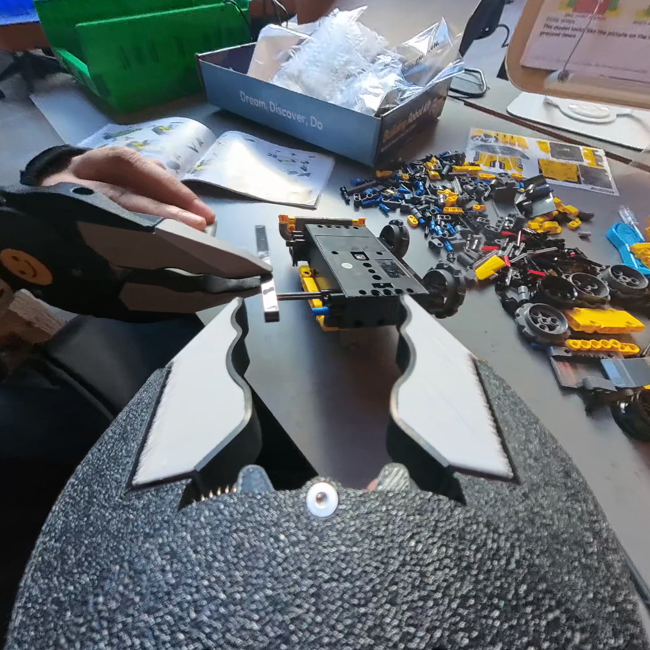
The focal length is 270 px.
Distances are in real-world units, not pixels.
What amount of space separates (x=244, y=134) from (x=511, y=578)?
0.487 metres

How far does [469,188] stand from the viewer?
325 millimetres

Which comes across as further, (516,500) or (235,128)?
(235,128)

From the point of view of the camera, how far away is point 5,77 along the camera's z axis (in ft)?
7.618

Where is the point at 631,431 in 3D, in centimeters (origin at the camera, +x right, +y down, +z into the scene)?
(20.7, 7.2, 18.5)

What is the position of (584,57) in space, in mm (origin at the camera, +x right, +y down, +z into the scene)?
(333, -344, 352)

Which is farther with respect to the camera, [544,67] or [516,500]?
[544,67]

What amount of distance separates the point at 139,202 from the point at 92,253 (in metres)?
0.040

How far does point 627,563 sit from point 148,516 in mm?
238

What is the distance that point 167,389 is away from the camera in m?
0.080

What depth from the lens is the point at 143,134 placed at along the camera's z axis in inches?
14.34

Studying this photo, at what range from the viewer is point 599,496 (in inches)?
6.60

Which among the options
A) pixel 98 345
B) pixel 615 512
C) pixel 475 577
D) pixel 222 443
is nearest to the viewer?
pixel 475 577

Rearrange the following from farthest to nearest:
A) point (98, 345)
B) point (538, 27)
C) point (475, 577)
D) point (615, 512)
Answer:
point (538, 27) → point (98, 345) → point (615, 512) → point (475, 577)

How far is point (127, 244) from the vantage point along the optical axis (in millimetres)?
150

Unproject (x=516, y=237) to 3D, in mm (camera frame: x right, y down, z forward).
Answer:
(205, -94, 293)

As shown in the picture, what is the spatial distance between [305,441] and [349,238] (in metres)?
0.155

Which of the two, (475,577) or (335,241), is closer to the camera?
(475,577)

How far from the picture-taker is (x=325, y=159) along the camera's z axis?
37.9 cm

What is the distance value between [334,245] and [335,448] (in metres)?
0.144

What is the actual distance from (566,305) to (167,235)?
0.301 meters

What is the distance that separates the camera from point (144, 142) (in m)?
0.351

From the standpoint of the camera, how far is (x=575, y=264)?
10.57 inches
